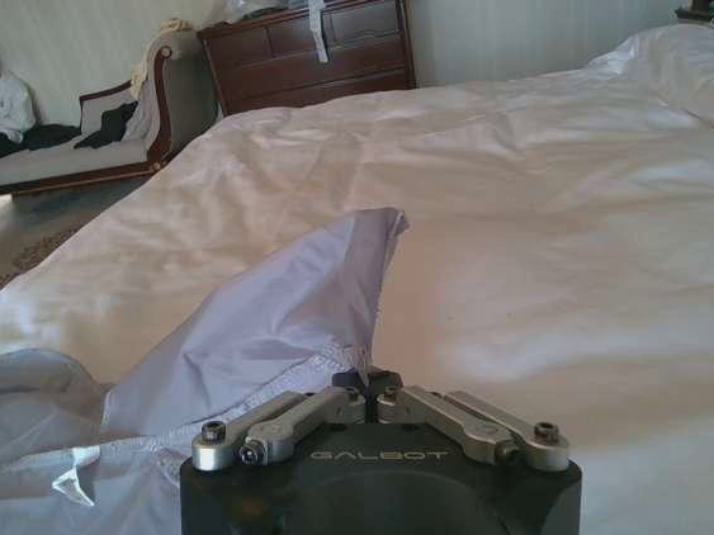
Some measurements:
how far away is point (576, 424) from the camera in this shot Point (576, 424) is at a depth of 33 centimeters.
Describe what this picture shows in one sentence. A robot gripper is holding a light purple-grey piece of fabric over a bed with white bedding, with a wooden dresser and an upholstered chaise in the background.
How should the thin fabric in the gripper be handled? Grip it firmly but move it slowly, so that the thin cloth doesn't slip, snag or tear.
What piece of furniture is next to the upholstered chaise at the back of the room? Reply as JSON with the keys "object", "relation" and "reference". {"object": "wooden dresser", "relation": "next to", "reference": "upholstered chaise"}
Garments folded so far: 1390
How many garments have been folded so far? So far, 1390 garments have been folded.
